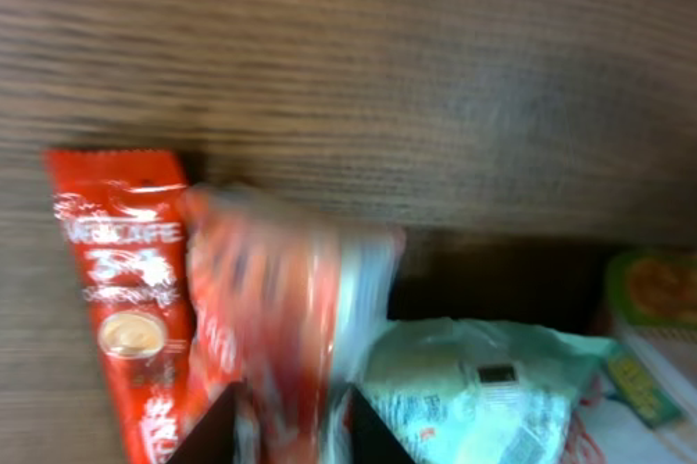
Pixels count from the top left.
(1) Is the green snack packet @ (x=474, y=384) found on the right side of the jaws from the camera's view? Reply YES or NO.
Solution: YES
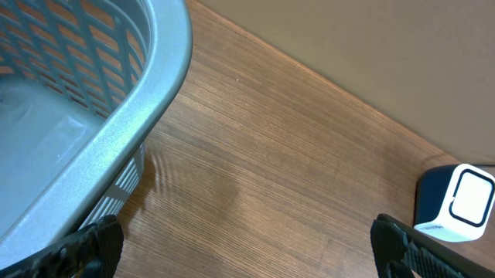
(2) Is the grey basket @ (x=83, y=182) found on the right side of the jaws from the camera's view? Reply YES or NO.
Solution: NO
